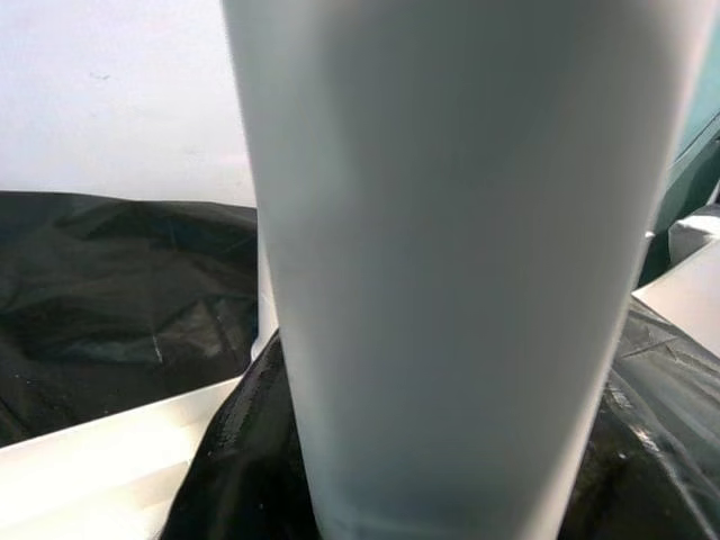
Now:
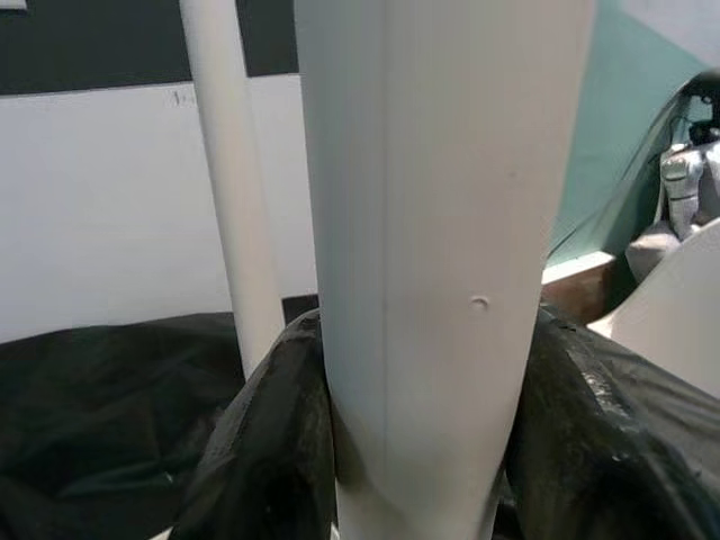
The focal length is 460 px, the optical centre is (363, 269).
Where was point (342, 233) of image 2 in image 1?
moved
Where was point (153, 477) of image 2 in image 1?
[143, 351]
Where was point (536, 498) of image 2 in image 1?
on the gripper
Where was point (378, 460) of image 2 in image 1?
moved
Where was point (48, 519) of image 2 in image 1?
[29, 374]
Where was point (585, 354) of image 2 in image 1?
on the gripper
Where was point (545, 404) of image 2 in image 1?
on the gripper
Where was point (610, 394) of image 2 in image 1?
on the gripper
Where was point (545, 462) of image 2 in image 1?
on the gripper
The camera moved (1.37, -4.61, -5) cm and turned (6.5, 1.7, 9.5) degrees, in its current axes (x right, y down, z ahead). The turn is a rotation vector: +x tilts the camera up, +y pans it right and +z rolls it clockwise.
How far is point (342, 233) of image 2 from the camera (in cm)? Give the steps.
Same point in image 1: it moved, so can't triangulate
Depth by eye ≈ 6.1 cm
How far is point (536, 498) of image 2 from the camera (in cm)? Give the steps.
Same point in image 1: it moves with the camera, so can't triangulate
Depth by eye ≈ 6.6 cm
